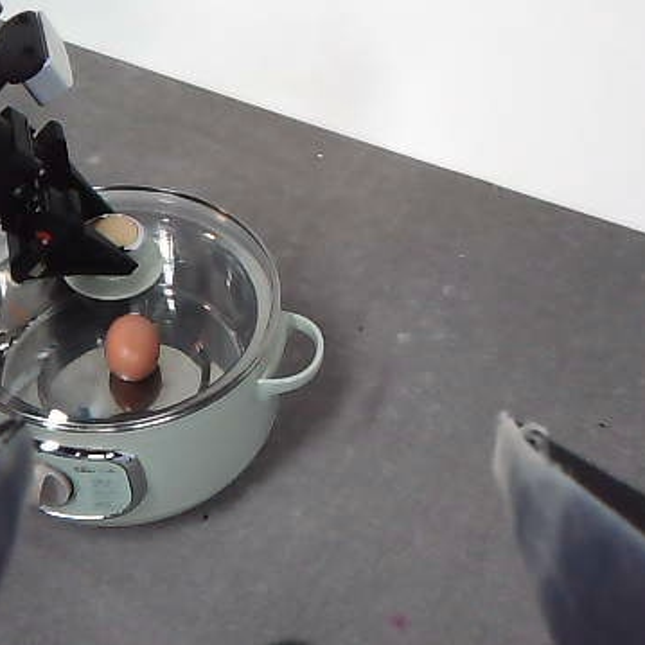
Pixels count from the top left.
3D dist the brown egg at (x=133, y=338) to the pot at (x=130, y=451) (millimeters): 113
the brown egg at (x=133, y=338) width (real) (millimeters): 40
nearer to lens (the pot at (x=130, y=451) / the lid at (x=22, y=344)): pot
